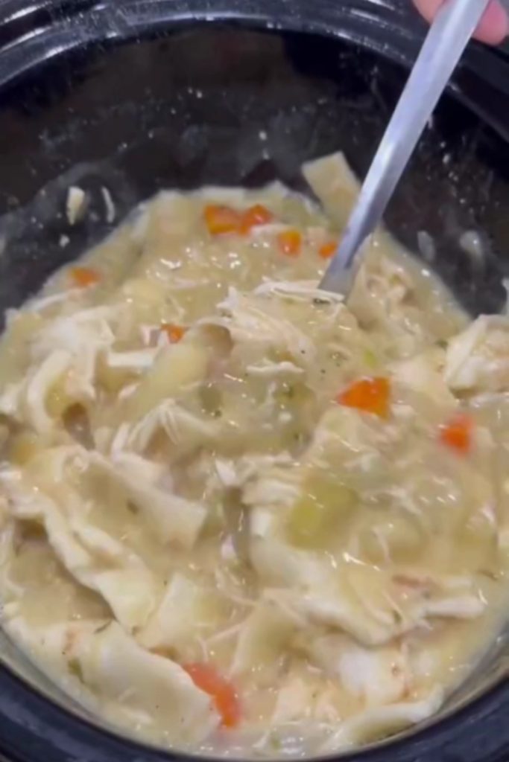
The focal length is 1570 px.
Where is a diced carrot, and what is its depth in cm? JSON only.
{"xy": [217, 692], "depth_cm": 52.0}
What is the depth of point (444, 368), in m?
0.597
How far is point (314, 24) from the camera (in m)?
0.617
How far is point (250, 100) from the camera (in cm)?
65.3
